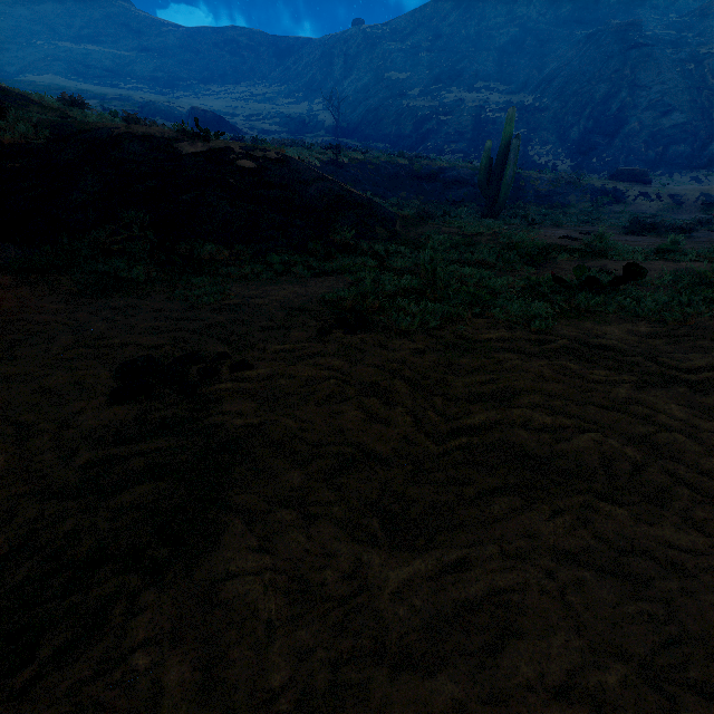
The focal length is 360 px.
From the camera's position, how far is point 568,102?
137ft

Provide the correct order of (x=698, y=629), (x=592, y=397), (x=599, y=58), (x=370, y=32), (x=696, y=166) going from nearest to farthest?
1. (x=698, y=629)
2. (x=592, y=397)
3. (x=696, y=166)
4. (x=599, y=58)
5. (x=370, y=32)

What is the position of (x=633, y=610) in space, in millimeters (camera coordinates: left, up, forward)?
(-768, -706, 993)

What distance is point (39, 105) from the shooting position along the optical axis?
920 centimetres

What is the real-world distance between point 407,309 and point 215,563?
114 inches

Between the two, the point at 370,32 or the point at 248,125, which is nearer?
the point at 248,125

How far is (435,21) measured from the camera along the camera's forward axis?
2724 inches

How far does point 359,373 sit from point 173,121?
59259 mm

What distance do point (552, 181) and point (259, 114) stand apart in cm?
5407

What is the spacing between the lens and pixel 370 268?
5.71m

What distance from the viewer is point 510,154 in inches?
558

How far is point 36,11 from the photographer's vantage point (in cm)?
7694

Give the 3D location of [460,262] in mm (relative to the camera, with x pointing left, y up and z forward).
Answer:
(-1997, 1825, 6910)

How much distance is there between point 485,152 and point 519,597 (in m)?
17.0

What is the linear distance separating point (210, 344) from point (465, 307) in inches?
96.3

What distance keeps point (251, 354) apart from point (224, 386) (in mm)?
546

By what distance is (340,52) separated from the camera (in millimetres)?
72500

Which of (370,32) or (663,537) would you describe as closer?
(663,537)

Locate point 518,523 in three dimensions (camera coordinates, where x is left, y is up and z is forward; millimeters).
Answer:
(-569, -589, 1260)

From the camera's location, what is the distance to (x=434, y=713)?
788mm

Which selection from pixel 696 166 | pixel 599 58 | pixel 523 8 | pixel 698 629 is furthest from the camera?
pixel 523 8

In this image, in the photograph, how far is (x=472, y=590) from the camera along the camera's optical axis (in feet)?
3.46

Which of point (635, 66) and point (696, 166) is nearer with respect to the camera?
point (696, 166)
